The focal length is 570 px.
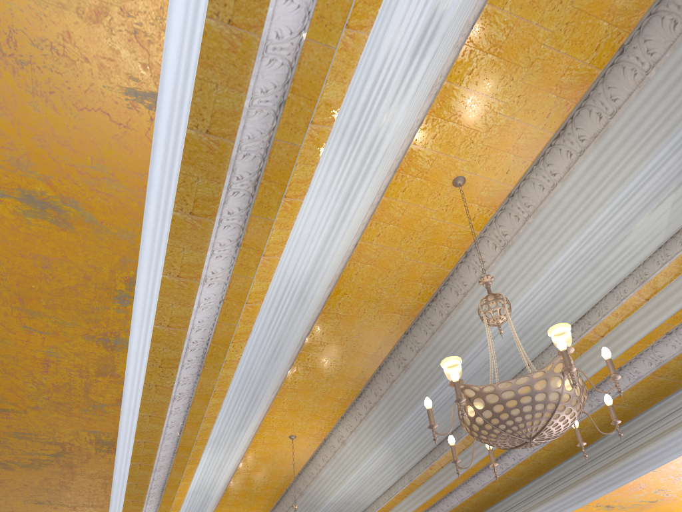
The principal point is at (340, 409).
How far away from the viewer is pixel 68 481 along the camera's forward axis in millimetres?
3850

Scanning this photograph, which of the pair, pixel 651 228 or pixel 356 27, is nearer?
pixel 356 27

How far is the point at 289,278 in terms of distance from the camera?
4031 mm

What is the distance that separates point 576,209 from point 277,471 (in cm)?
538

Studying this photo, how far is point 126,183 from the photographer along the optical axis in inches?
74.5

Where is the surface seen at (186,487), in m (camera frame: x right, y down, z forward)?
(-1.69, 0.86, 6.26)

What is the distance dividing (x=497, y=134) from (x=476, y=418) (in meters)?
2.02

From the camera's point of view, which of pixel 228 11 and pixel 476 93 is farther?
pixel 476 93

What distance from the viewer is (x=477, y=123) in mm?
3674

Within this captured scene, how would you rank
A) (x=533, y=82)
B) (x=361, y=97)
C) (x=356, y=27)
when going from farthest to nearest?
1. (x=533, y=82)
2. (x=361, y=97)
3. (x=356, y=27)

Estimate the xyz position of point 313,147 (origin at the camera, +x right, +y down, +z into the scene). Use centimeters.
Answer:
(-14, -128, 279)

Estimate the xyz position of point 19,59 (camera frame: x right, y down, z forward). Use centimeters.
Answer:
(-86, -94, 153)

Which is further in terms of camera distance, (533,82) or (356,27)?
(533,82)

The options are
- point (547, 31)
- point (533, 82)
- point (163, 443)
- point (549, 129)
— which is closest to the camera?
point (547, 31)

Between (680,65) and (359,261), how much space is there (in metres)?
2.39

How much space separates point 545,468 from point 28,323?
4903 millimetres

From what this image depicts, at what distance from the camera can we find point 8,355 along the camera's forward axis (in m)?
2.63

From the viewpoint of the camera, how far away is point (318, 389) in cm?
630

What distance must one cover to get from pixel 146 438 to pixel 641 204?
3943 millimetres

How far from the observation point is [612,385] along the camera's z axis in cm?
455

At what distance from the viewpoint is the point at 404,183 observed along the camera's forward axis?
403 centimetres

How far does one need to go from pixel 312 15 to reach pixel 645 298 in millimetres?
3035

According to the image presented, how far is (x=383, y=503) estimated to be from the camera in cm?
728
